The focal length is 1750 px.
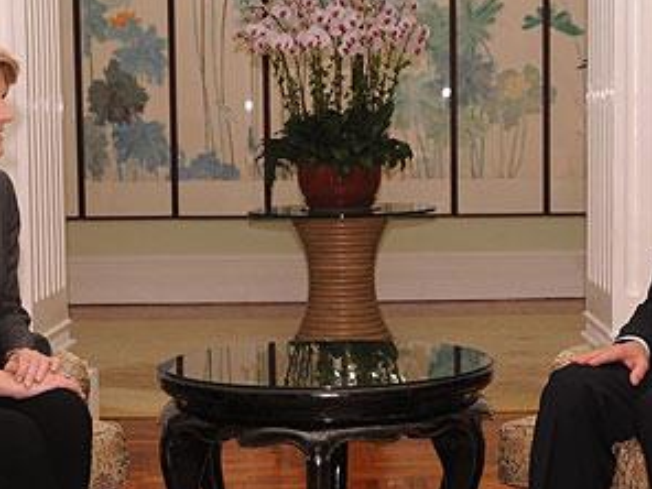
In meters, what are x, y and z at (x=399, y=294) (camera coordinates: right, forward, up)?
(0.44, 10.46, -0.30)

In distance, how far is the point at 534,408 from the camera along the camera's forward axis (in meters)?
6.42

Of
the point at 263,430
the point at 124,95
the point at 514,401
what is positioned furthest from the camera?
the point at 124,95

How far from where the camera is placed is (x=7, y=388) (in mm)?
3511

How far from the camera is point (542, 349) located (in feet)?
26.8

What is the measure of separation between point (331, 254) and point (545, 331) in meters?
2.14

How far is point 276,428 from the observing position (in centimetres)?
364

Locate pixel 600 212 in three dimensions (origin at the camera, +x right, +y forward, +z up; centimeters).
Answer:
(92, 589, 11)

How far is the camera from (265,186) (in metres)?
10.4

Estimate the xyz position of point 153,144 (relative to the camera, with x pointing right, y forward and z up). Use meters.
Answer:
(-1.02, 10.39, 0.59)

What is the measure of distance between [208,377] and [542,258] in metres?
6.83

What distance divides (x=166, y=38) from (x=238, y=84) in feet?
1.66

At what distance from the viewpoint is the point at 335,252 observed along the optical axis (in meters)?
7.02

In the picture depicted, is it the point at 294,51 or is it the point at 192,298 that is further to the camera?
the point at 192,298

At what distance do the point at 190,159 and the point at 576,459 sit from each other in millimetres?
7232

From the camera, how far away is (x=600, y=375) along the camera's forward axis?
11.4ft

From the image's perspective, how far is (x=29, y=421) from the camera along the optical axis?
11.2ft

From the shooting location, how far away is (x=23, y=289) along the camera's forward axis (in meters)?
5.43

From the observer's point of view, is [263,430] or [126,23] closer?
[263,430]

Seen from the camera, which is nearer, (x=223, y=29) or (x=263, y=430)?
(x=263, y=430)

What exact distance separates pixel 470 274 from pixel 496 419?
4124 mm

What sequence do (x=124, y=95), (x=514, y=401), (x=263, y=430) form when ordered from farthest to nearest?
(x=124, y=95), (x=514, y=401), (x=263, y=430)

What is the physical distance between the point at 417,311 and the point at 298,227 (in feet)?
9.48
